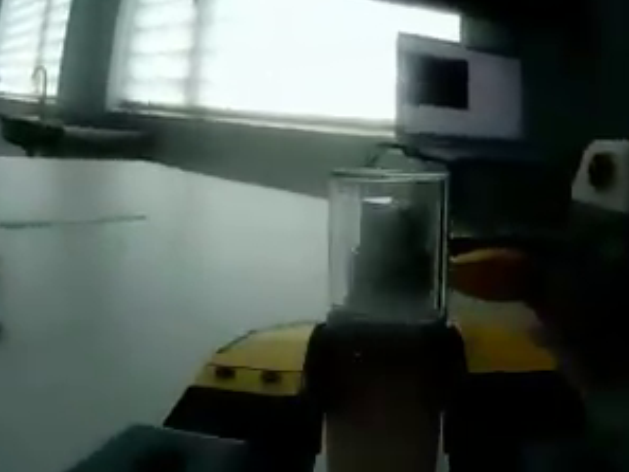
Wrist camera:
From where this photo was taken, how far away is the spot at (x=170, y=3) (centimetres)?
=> Depth: 188.1 centimetres.
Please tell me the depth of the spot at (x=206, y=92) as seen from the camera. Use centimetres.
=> About 178.7 centimetres.
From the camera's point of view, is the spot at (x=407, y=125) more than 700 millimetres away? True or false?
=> True
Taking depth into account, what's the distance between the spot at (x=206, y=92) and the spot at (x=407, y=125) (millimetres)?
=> 1139 millimetres
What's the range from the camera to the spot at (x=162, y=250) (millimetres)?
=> Looks like 449 millimetres.
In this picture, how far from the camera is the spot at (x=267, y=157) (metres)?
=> The spot at (x=267, y=157) sits about 1.606 metres away.
